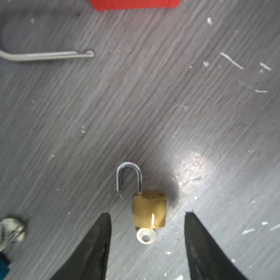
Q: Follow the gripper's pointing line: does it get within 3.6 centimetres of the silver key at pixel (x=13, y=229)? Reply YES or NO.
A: NO
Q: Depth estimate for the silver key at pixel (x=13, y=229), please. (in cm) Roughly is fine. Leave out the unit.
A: 10
